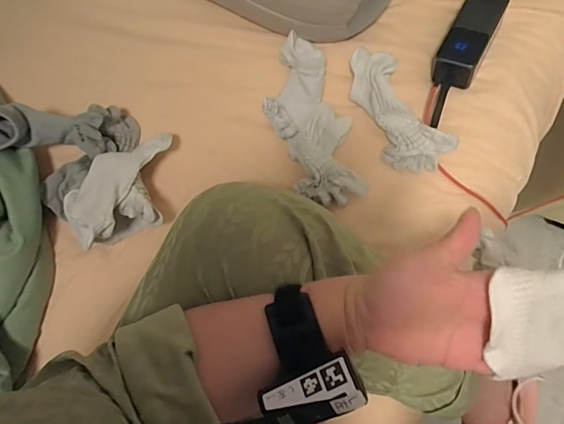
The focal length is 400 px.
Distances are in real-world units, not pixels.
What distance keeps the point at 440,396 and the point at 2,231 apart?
556mm

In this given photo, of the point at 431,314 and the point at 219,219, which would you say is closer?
the point at 431,314

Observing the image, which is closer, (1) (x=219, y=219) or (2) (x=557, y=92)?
(1) (x=219, y=219)

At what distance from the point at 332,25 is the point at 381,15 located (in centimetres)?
10.2

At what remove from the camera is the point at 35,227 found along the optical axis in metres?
0.501

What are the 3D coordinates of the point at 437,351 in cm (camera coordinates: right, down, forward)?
(11.2, 10.0, 28.9)

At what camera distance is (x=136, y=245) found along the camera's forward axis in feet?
1.774

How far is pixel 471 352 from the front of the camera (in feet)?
0.934

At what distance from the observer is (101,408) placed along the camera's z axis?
10.26 inches

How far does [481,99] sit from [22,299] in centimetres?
65.8

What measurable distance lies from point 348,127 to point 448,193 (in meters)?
0.164

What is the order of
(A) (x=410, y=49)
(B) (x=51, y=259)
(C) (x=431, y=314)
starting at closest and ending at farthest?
(C) (x=431, y=314)
(B) (x=51, y=259)
(A) (x=410, y=49)

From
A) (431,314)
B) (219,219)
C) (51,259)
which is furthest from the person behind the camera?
(51,259)

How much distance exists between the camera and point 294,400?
26.5 centimetres

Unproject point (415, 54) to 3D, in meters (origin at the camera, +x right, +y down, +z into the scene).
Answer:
(0.195, -0.230, 0.581)

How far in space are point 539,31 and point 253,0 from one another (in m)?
0.413

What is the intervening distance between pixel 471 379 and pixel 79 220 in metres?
0.506

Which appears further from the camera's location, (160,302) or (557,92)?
(557,92)

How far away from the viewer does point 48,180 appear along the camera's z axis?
524 millimetres

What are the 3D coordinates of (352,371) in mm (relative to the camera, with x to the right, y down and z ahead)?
(46, 105, 265)

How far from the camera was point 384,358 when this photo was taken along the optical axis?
1.383 ft

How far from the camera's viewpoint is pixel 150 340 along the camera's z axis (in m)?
0.292

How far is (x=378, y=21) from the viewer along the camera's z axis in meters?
0.577
